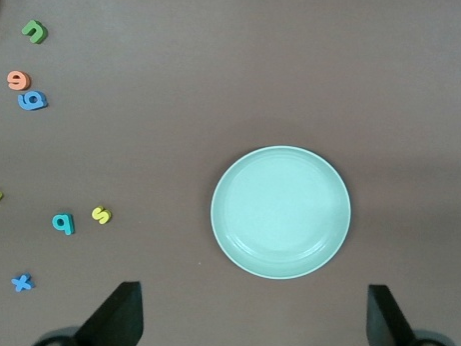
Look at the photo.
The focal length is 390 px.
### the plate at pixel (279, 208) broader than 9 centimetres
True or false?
True

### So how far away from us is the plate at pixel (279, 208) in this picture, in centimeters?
56.7 centimetres

